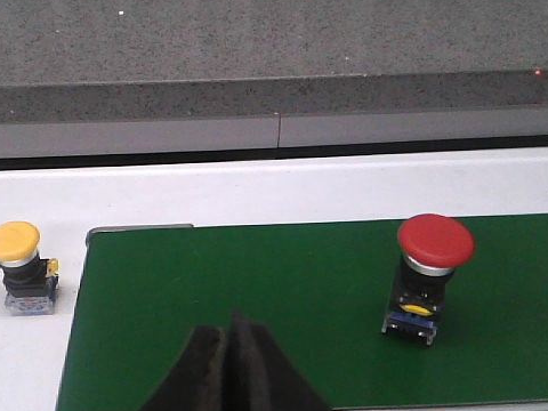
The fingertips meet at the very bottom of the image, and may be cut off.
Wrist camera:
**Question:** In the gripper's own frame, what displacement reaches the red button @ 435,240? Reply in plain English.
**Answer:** It's 0.118 m right, 0.040 m down and 0.191 m forward.

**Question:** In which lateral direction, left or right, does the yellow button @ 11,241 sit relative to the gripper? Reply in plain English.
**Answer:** Left, that's it.

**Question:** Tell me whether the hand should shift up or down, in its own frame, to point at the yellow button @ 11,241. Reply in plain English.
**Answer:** Move the gripper down.

